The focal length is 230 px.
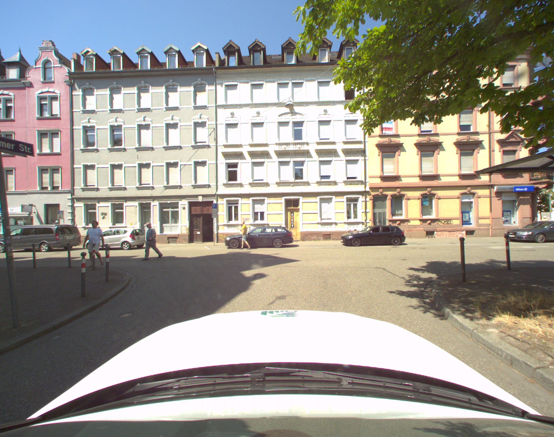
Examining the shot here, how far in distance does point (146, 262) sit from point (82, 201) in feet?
53.6

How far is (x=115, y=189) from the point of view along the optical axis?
68.6 ft

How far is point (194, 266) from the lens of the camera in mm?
8838

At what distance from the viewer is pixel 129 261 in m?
10.9

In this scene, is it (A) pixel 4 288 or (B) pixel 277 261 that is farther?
(B) pixel 277 261

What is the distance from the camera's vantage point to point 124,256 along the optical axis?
1253 centimetres

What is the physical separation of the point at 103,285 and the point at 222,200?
1502 cm

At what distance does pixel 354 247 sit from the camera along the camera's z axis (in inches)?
589

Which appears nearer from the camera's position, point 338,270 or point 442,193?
point 338,270

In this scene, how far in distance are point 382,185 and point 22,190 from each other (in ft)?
108

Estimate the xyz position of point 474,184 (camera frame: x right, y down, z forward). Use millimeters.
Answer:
(16884, -2906, 19708)

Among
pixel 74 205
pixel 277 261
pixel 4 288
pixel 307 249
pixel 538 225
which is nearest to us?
pixel 4 288

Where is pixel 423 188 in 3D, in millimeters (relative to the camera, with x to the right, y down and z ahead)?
(12762, -2583, 20036)

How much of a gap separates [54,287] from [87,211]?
1959 centimetres

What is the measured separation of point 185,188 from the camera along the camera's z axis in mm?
20747

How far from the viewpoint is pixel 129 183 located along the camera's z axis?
822 inches

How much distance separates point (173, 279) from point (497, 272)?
912 cm

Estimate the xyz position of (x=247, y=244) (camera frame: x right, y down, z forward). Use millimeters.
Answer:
(-1954, 1694, 14875)

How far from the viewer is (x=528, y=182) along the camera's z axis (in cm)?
1952

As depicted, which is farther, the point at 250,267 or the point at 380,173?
the point at 380,173

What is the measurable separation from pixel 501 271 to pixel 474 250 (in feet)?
20.0

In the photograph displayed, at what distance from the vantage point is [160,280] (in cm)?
664

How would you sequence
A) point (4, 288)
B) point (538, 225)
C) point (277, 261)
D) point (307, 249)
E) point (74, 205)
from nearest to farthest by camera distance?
point (4, 288) → point (277, 261) → point (307, 249) → point (538, 225) → point (74, 205)
